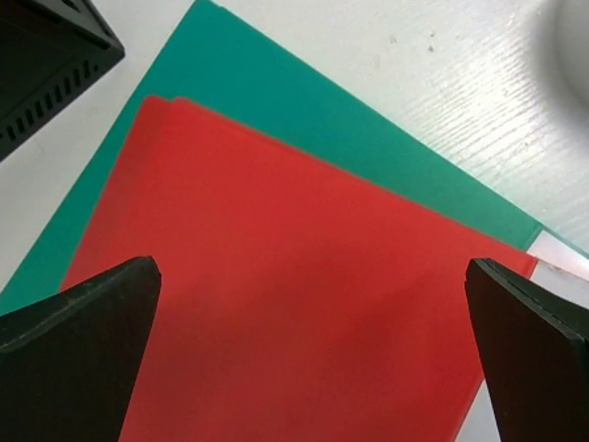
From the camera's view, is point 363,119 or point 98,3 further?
point 98,3

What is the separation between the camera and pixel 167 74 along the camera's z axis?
26.4 cm

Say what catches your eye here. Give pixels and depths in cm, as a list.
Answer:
- green folder (234, 61): 25.6 cm

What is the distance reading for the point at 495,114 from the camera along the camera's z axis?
0.755ft

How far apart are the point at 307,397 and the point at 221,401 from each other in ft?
0.14

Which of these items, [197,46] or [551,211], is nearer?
[551,211]

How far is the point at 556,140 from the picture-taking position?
0.22 m

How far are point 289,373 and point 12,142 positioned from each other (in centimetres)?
18.5

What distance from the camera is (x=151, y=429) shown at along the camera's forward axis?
0.836 feet

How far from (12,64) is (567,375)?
237 millimetres

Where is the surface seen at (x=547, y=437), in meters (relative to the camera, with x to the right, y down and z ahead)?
(0.047, 0.041, 0.094)

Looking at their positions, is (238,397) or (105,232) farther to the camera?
(105,232)

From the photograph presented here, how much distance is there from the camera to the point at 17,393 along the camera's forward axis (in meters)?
0.09

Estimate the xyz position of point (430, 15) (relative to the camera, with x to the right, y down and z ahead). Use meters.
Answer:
(0.064, -0.096, 0.236)

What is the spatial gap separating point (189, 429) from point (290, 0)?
21.1 cm

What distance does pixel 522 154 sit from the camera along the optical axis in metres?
0.23

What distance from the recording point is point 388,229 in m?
0.22

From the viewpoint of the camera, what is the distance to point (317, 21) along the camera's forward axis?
0.812ft
